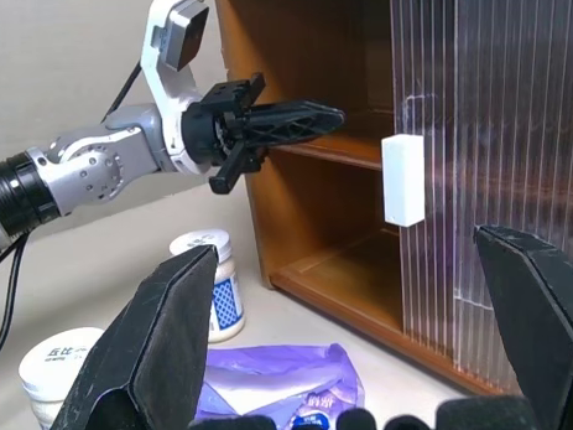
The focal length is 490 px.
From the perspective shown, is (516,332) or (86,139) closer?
(516,332)

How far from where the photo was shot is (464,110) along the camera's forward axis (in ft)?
0.951

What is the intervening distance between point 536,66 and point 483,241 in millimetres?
192

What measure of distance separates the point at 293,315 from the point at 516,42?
0.308 meters

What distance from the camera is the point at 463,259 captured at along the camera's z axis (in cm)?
31.9

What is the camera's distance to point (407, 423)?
6.1 cm

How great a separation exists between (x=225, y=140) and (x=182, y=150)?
3.5 cm

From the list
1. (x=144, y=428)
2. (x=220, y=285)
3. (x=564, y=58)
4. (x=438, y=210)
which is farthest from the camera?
(x=220, y=285)

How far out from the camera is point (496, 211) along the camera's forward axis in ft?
0.958

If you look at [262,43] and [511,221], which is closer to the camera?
[511,221]

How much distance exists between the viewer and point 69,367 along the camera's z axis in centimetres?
28.1

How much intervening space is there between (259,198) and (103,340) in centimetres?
41.0

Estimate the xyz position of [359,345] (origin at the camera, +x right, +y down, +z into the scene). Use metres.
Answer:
(0.063, 0.111, 0.415)

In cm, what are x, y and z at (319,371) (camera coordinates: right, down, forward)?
(2.2, 9.9, 30.6)

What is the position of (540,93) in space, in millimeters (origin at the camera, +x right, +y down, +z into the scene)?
(134, -64, 255)

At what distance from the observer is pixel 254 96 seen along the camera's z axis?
0.381 metres

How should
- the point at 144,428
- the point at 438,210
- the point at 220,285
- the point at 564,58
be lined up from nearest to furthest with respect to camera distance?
the point at 144,428 → the point at 564,58 → the point at 438,210 → the point at 220,285

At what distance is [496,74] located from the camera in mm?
269

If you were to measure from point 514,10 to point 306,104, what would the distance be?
0.461ft

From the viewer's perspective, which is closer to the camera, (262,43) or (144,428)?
(144,428)

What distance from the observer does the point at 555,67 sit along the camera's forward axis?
0.247m

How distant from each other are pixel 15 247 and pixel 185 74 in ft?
0.602

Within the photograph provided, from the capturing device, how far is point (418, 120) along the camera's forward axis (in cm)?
31.6
